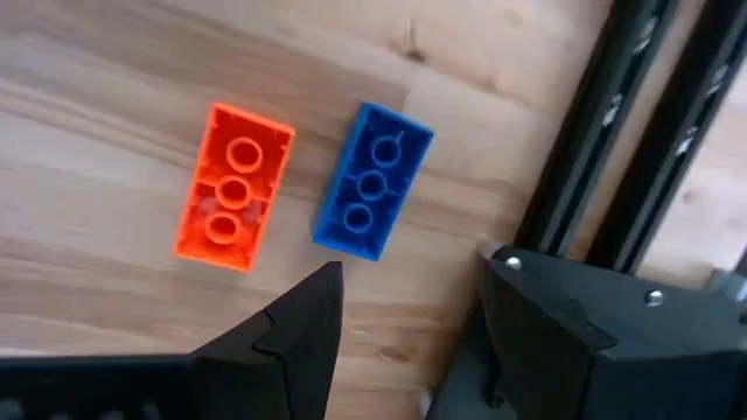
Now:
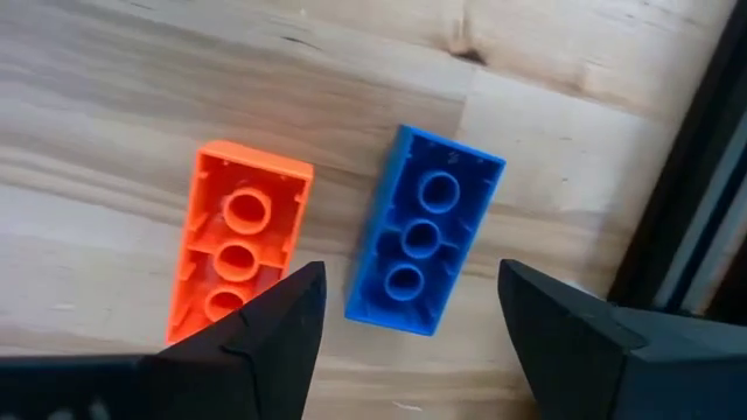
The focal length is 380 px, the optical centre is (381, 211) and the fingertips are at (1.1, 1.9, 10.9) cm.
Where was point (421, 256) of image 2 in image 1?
[371, 199]
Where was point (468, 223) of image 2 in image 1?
[406, 176]
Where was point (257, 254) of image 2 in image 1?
[249, 189]
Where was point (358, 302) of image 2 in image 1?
[323, 231]
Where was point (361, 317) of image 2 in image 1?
[325, 243]
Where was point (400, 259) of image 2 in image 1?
[356, 201]
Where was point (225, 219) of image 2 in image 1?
[228, 160]
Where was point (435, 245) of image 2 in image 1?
[382, 191]
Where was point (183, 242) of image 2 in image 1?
[195, 175]
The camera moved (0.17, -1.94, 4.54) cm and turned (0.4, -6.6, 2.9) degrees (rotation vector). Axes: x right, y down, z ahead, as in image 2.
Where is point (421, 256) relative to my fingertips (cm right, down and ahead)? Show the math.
In image 1: (371, 199)
Lens distortion: small
With the camera's turn undone = (371, 199) rotated by (-0.4, 6.6, -2.9) degrees = (414, 201)
Parallax in y = 201 - 256 = -55 px
Pixels from centre = 201 - 211 = -10 px
Depth = (focal length × move down - pixels from centre × move ahead) / parallax = (380 × (-1.94) - (-10) × 4.54) / (-55) = (-737.2 - (-45.4)) / (-55) = -691.8 / (-55) = 12.6 cm
Right of the camera = (x - centre x) × depth / focal length = (421 - 381) × 12.6 / 380 = 1.3 cm
Down from the camera = (y - centre y) × depth / focal length = (256 - 211) × 12.6 / 380 = 1.5 cm
Offset = (right, down, depth) - fingertips = (1.3, 1.5, 12.6) - (1.1, 1.9, 10.9) = (0.2, -0.4, 1.7) cm
Between the fingers? no
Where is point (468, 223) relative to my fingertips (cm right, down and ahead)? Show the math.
In image 1: (406, 176)
Lens distortion: small
With the camera's turn undone = (406, 176) rotated by (-0.4, 6.6, -2.9) degrees = (449, 176)
Parallax in y = 176 - 223 = -47 px
Pixels from centre = 176 - 211 = -35 px
Depth = (focal length × move down - pixels from centre × move ahead) / parallax = (380 × (-1.94) - (-35) × 4.54) / (-47) = (-737.2 - (-158.9)) / (-47) = -578.3 / (-47) = 12.3 cm
Right of the camera = (x - centre x) × depth / focal length = (468 - 381) × 12.3 / 380 = 2.8 cm
Down from the camera = (y - centre y) × depth / focal length = (223 - 211) × 12.3 / 380 = 0.4 cm
Offset = (right, down, depth) - fingertips = (2.8, 0.4, 12.3) - (1.1, 1.9, 10.9) = (1.7, -1.5, 1.4) cm
Between the fingers? no
